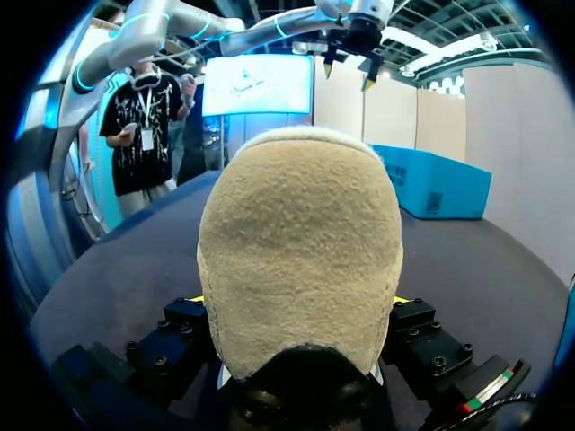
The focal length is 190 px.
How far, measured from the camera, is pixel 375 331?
57 mm

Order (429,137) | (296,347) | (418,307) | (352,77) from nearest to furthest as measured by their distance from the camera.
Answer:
(296,347), (418,307), (352,77), (429,137)

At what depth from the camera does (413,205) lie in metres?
0.357

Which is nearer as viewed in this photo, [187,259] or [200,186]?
[187,259]

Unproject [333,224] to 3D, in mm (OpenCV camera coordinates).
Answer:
(10, 1, 54)

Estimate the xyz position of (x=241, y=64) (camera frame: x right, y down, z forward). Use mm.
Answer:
(-560, -1487, 1270)

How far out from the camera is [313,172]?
5.3cm

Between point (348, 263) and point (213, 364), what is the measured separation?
0.116 metres

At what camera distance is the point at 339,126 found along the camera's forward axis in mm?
1825

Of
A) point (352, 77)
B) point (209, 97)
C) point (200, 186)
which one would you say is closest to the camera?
point (200, 186)

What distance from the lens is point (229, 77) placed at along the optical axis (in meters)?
1.320

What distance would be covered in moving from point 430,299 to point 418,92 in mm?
2808

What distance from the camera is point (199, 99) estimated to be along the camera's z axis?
1.685 meters

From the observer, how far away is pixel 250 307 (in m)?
0.053

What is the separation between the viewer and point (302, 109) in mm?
1555

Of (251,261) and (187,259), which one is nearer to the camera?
(251,261)

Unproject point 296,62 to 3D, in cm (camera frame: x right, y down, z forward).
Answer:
(-4.0, -150.8, 133.2)

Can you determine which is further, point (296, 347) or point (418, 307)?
point (418, 307)

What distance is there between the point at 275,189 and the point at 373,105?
2.414m

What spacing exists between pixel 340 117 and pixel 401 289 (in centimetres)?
203.8

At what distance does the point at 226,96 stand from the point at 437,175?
1.816 metres

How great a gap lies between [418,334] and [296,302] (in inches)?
2.20

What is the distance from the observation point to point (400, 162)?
39.5cm
